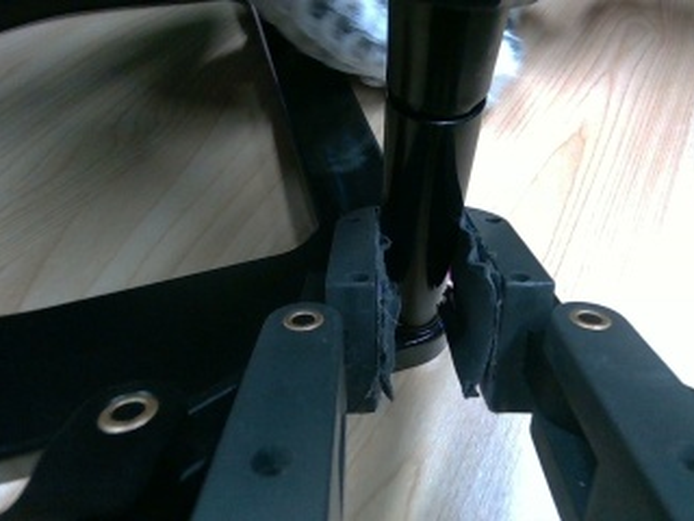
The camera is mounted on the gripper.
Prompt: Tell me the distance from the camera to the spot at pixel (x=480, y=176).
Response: 6.7in.

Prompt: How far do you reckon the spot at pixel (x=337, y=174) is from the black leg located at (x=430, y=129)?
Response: 3.1in.

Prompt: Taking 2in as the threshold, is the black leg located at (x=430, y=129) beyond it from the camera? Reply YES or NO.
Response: YES.

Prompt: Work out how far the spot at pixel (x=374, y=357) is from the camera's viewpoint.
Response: 3.3in.

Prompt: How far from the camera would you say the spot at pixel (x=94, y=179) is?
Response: 6.9in.

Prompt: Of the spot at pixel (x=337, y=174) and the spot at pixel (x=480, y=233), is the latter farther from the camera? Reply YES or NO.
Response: NO.

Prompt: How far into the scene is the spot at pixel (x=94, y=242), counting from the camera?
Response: 6.3in.

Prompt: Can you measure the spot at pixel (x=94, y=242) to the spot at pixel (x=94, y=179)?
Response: 1.2in.

